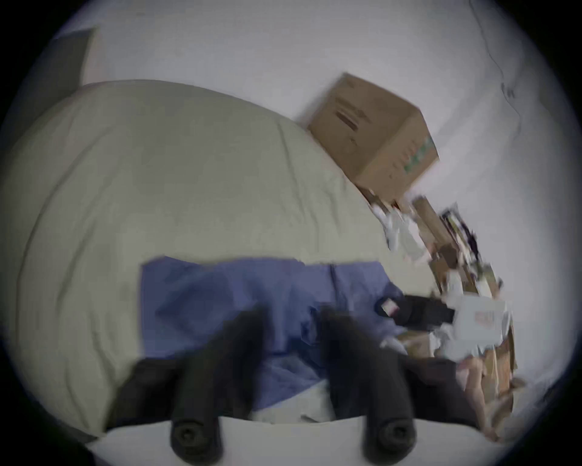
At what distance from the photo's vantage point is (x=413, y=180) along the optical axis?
0.858m

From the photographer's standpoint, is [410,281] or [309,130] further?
[309,130]

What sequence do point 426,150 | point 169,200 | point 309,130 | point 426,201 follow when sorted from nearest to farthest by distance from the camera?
point 169,200, point 426,150, point 309,130, point 426,201

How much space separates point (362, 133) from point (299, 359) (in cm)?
93.1

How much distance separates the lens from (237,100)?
614 mm

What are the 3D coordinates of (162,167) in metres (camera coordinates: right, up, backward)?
(-0.203, 0.105, -0.211)

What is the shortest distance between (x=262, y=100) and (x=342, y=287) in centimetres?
105.3

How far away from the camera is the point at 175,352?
0.105 meters

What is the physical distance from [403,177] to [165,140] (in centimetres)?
106.0

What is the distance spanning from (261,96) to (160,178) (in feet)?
3.021

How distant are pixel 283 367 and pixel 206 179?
289mm

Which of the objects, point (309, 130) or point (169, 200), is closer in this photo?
point (169, 200)

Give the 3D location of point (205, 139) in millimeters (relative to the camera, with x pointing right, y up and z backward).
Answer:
(-189, 207, -312)

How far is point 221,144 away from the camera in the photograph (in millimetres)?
335

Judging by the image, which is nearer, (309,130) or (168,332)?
(168,332)

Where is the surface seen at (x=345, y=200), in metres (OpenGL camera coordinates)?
(0.185, 0.112, -0.562)

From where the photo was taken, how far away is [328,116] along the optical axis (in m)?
0.909

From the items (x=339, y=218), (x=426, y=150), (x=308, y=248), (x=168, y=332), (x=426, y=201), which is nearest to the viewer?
(x=168, y=332)

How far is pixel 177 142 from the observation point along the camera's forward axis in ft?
0.847

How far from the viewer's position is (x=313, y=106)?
926 mm

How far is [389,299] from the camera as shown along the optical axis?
0.223 m

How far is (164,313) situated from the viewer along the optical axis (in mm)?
123

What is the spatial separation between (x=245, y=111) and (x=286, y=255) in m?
0.633
